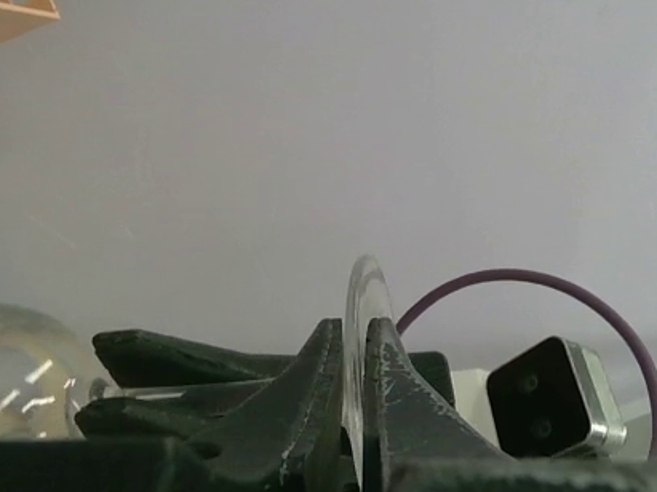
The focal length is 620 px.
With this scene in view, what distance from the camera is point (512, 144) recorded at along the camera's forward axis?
2.217 ft

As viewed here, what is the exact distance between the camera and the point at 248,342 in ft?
2.423

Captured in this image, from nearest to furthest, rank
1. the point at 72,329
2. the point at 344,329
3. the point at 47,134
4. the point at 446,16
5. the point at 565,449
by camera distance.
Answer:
the point at 344,329, the point at 565,449, the point at 446,16, the point at 47,134, the point at 72,329

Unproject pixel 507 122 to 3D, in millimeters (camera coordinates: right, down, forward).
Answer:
(198, -137, 668)

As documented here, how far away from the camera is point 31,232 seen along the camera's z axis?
70.3 centimetres

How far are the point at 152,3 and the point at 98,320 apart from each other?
0.348 meters

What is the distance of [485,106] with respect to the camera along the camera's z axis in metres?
0.663

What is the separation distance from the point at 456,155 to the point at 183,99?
0.979ft

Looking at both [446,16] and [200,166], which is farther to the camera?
[200,166]

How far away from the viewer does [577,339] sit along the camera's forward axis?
0.748 m

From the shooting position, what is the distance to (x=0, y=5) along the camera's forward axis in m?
0.406

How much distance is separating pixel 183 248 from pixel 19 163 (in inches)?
7.45

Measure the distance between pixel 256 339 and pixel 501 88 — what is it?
39.7cm

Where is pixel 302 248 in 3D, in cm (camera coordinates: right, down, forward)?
(-2.8, 0.2, 71.2)

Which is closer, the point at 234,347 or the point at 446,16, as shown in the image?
the point at 446,16

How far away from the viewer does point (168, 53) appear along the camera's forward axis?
0.649m

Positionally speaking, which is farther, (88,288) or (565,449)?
(88,288)

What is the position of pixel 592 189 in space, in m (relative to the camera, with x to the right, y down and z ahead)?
(0.305, -0.065, 0.690)

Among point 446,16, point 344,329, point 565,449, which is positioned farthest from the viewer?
point 446,16

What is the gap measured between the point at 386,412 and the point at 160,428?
87 millimetres

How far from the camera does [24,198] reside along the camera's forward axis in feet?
2.280

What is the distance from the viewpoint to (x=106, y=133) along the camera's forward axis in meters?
0.673

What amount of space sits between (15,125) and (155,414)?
61.3 cm
